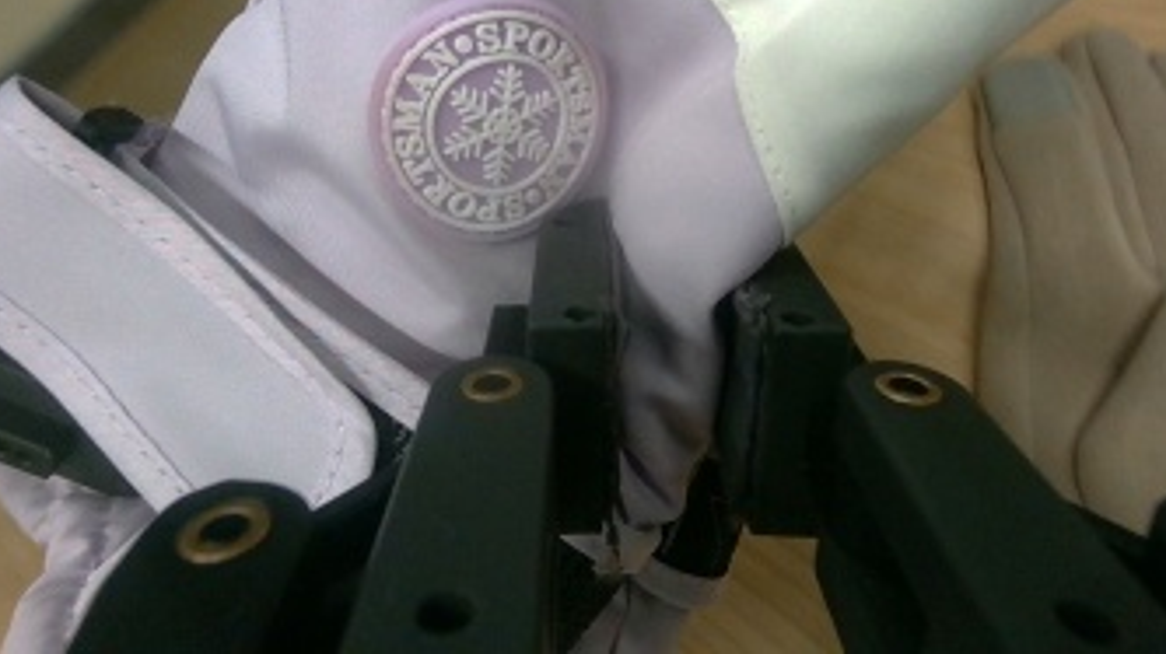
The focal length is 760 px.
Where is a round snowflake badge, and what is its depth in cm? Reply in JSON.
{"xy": [488, 117], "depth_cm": 9.2}
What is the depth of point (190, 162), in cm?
10.1
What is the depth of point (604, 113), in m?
0.095
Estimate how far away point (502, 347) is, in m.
0.086
